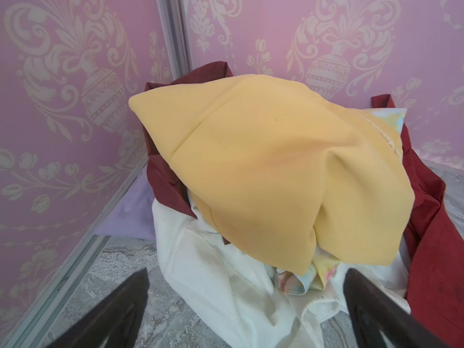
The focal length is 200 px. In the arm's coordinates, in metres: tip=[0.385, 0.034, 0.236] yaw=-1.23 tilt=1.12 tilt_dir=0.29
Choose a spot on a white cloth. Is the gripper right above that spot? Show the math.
White cloth: pixel (223, 282)
Spot straight below the gripper: (229, 309)
Error right in the picture ≈ -0.008 m
Error up in the picture ≈ 0.024 m
Picture right, in the arm's axes = (cos(yaw), sin(yaw)) = (cos(-1.23), sin(-1.23)) = (0.334, -0.942)
Picture up, in the arm's axes = (-sin(yaw), cos(yaw)) = (0.942, 0.334)
Move = error right · picture right + error up · picture up = -0.008 · (0.334, -0.942) + 0.024 · (0.942, 0.334) = (0.020, 0.016) m
Target = tip + move = (0.385, 0.034) + (0.020, 0.016) = (0.405, 0.050) m
Length of the move = √(0.020² + 0.016²) = 0.026 m
Lined up (within 0.02 m)? 0.026 ≥ 0.02, so no
